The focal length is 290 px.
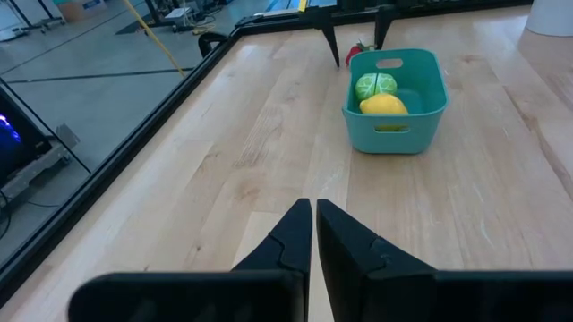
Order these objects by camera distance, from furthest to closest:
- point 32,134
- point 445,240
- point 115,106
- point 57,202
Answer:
1. point 115,106
2. point 32,134
3. point 57,202
4. point 445,240

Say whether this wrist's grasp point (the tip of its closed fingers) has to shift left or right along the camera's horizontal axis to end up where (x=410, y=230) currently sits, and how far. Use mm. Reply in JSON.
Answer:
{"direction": "right", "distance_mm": 96}

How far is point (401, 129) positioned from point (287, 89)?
0.759ft

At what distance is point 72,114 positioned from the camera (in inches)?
108.69

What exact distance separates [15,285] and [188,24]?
15.407 ft

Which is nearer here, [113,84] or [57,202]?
[57,202]

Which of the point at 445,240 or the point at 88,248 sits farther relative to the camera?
the point at 88,248

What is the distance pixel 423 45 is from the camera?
51.3 cm

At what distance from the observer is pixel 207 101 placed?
0.502 meters

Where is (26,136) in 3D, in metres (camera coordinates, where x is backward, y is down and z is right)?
(-1.851, -0.176, -1.693)

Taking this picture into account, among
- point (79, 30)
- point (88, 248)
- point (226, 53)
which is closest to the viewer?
point (88, 248)

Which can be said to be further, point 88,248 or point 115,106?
point 115,106

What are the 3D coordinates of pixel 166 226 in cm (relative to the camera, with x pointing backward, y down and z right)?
(-30.6, 6.7, -12.9)

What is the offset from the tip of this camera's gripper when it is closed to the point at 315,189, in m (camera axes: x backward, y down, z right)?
(-0.199, 0.008, 0.018)

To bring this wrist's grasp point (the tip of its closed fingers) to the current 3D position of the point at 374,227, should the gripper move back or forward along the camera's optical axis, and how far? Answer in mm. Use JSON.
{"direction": "forward", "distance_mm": 152}

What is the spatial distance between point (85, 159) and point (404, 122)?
2426 millimetres

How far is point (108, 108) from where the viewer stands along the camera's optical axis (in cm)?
271.0

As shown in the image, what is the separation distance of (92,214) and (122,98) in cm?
292.8

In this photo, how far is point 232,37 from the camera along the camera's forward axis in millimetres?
701

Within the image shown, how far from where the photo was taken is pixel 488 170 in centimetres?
28.5

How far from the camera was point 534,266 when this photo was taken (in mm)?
212

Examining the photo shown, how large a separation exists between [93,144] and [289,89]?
2.347m

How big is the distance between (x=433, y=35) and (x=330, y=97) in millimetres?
266

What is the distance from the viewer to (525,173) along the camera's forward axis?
0.897 ft

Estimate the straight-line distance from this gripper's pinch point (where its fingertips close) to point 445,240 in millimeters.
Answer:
183

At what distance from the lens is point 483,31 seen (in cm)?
51.1

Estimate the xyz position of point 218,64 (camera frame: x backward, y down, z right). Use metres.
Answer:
(-0.620, -0.212, -0.150)
